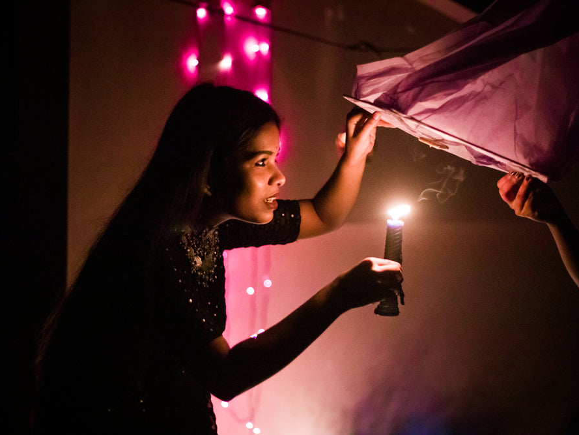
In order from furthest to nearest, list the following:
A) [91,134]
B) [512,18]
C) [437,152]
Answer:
[437,152], [91,134], [512,18]

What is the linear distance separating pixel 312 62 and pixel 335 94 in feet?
0.72

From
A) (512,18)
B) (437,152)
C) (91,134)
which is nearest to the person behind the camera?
(512,18)

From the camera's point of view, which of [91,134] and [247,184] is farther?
[91,134]

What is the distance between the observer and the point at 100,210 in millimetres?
2350

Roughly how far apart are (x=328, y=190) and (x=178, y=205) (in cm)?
77

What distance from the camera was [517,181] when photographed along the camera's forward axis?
1.78 meters

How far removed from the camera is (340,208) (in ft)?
6.89

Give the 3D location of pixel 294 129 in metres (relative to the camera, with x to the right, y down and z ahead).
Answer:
(0.03, -0.49, 2.67)

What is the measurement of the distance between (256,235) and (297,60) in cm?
118

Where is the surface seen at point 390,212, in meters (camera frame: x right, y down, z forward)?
(0.35, -0.02, 1.66)

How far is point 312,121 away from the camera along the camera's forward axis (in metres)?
2.70

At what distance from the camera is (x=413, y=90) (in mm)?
1551

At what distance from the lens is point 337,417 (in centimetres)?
289

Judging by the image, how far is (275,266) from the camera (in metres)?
2.70

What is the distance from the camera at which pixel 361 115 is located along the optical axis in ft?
6.40

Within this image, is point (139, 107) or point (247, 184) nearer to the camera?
point (247, 184)

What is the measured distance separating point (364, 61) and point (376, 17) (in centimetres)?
27

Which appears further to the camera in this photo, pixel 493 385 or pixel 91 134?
pixel 493 385

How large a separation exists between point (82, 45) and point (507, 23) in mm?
1826

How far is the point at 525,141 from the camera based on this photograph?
161cm

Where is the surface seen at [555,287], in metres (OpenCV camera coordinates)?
(1.86, 0.49, 3.33)

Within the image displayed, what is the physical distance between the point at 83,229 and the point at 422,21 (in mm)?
2272
